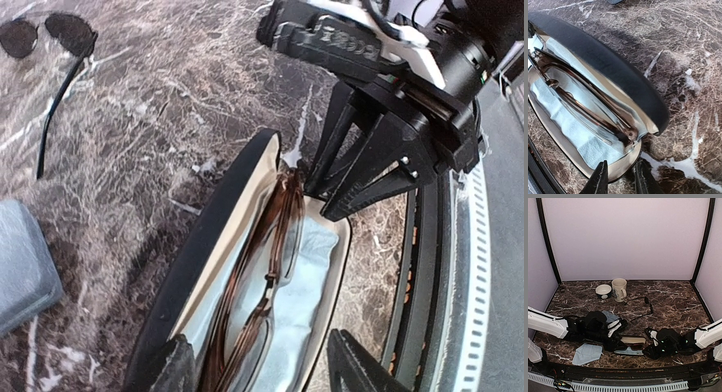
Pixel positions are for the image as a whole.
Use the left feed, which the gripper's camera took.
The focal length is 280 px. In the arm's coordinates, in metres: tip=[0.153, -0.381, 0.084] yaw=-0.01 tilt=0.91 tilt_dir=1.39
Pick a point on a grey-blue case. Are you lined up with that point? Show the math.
Grey-blue case: at (21, 266)
Where the gripper would land, going straight down: (241, 340)
Offset right in the image ≈ -0.128 m
Offset up in the image ≈ 0.026 m
Image right, in the arm's axes = (cos(yaw), sin(yaw)) = (cos(-0.01), sin(-0.01)) = (1.000, -0.010)
Image up, in the arm's axes = (-sin(yaw), cos(yaw)) = (0.010, 1.000)
Move = offset right × image right + offset up × image up = -0.128 × (1.000, -0.010) + 0.026 × (0.010, 1.000) = (-0.128, 0.027) m
Goal = tip + move = (0.153, -0.381) + (-0.128, 0.027) = (0.025, -0.354) m
Length of the move = √((-0.128)² + 0.027²) = 0.131 m
Lined up (within 0.02 m)? 0.131 ≥ 0.02, so no
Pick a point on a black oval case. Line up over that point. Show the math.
Black oval case: at (192, 262)
Where the gripper would land, going straight down: (241, 340)
Offset right in the image ≈ -0.026 m
Offset up in the image ≈ 0.032 m
Image right, in the arm's axes = (cos(yaw), sin(yaw)) = (cos(-0.01), sin(-0.01)) = (1.000, -0.010)
Image up, in the arm's axes = (-sin(yaw), cos(yaw)) = (0.010, 1.000)
Move = offset right × image right + offset up × image up = -0.026 × (1.000, -0.010) + 0.032 × (0.010, 1.000) = (-0.026, 0.032) m
Goal = tip + move = (0.153, -0.381) + (-0.026, 0.032) = (0.127, -0.349) m
Length of the move = √((-0.026)² + 0.032²) = 0.041 m
Lined up before moving (within 0.02 m)? 0.041 ≥ 0.02, so no
